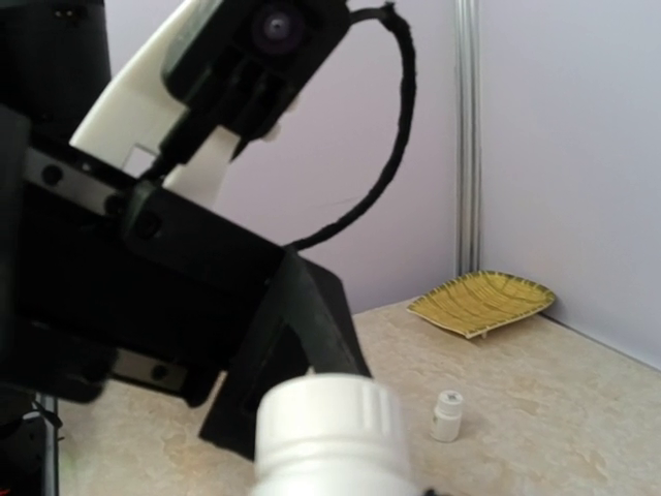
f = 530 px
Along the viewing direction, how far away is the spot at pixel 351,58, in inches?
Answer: Roughly 30.9 in from the viewpoint.
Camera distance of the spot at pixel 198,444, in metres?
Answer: Roughly 0.551 m from the viewpoint.
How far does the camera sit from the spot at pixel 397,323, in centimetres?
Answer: Looks like 80.4 cm.
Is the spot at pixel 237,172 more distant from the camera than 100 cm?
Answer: nope
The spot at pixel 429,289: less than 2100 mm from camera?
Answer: yep
